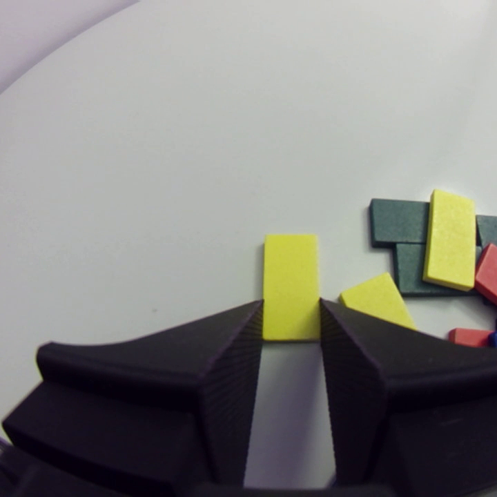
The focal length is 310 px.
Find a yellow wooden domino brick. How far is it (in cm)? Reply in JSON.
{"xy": [290, 249], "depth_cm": 12.9}
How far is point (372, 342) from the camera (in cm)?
6.9
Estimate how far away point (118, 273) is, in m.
0.125
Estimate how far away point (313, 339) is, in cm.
11.6
